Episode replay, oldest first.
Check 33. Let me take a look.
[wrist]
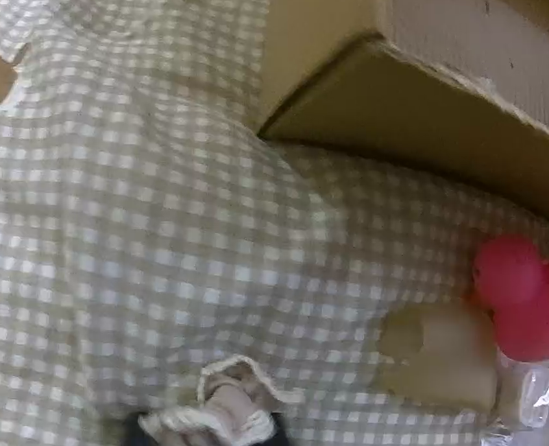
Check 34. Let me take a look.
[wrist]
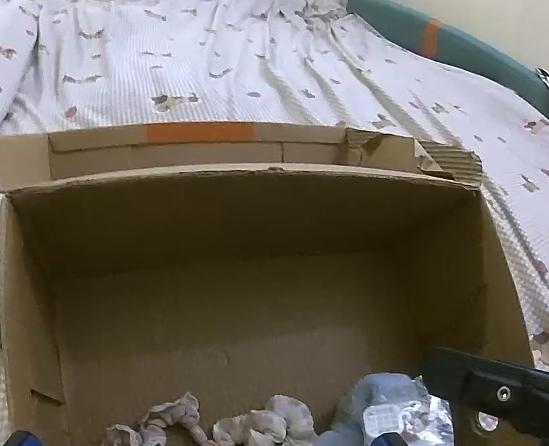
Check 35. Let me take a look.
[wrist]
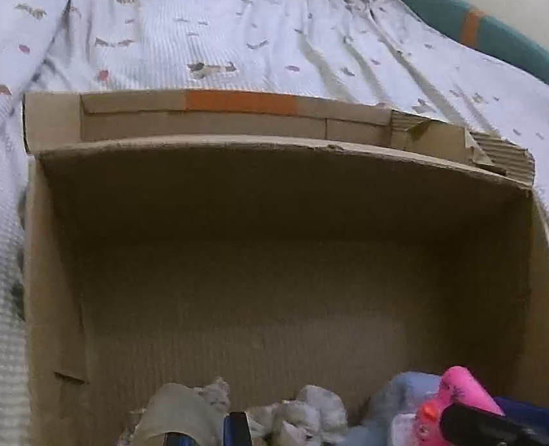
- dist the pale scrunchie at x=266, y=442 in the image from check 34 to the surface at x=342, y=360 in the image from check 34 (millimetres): 92
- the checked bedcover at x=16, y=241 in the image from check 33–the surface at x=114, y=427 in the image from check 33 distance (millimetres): 65
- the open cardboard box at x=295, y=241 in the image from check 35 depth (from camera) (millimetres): 268
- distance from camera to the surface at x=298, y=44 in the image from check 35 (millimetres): 767
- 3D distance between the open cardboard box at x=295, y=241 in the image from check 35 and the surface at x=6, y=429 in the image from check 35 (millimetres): 224
